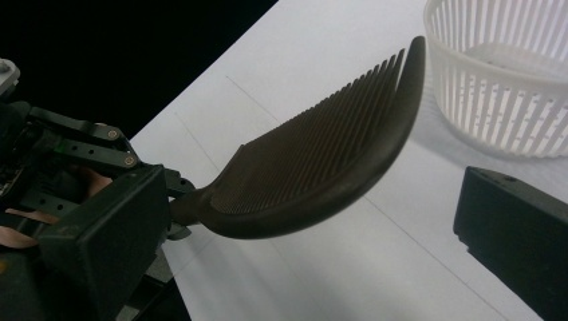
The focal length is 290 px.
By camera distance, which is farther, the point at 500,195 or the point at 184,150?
the point at 184,150

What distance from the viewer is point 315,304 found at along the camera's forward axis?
23.7cm

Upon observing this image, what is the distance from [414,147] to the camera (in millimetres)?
261

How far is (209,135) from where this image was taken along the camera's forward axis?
38.8cm

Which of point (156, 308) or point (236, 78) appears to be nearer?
point (156, 308)

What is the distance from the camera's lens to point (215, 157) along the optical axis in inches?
14.38

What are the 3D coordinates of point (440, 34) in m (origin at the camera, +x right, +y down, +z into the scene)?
(0.127, -0.103, 0.235)

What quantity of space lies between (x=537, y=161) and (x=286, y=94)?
251 mm

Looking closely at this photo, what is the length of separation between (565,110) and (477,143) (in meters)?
0.075

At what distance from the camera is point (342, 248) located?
24.8cm

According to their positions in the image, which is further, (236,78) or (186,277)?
(236,78)

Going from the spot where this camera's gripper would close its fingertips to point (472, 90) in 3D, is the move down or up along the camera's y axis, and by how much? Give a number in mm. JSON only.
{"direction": "up", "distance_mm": 53}

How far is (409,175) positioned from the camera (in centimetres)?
25.1

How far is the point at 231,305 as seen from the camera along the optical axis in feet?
0.879

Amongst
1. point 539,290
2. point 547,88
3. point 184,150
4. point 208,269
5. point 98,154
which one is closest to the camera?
point 539,290

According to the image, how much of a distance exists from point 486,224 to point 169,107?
1.506 ft

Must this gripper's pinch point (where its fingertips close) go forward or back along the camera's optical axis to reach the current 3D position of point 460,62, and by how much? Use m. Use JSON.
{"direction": "forward", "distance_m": 0.066}

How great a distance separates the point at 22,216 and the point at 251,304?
0.182 m

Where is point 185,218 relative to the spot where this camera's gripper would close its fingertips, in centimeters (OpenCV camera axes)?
(-5.9, 2.4, 3.8)

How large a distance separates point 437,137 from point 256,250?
19.6 cm

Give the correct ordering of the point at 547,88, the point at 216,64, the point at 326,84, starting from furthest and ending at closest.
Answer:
1. the point at 216,64
2. the point at 326,84
3. the point at 547,88

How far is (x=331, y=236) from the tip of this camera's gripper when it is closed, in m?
0.160

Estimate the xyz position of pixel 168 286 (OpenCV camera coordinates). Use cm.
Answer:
(-12.2, 13.5, 30.7)

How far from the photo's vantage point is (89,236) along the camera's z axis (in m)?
0.056

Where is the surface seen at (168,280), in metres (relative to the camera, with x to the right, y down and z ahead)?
(-0.124, 0.129, 0.311)

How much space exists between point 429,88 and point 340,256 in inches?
7.06

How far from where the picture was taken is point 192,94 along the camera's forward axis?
0.450 m
